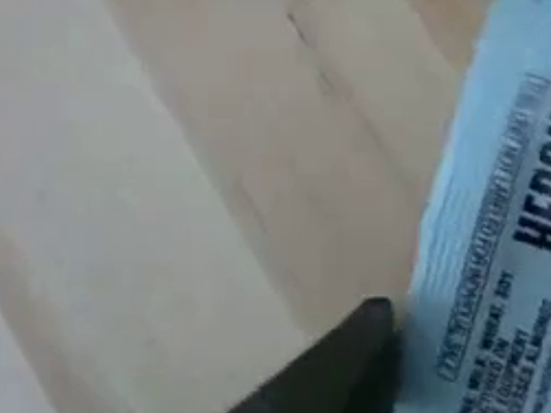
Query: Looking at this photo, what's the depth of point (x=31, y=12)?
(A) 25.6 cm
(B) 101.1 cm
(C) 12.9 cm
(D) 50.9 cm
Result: (C) 12.9 cm
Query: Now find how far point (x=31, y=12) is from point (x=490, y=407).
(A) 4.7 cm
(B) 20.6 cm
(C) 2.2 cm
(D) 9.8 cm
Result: (D) 9.8 cm
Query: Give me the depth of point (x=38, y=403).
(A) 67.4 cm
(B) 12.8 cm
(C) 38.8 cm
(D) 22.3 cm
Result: (B) 12.8 cm
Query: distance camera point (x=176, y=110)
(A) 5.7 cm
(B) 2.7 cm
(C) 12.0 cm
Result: (C) 12.0 cm
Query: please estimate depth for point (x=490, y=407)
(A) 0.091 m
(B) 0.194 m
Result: (A) 0.091 m
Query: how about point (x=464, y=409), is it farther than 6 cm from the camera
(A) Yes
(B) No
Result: (A) Yes
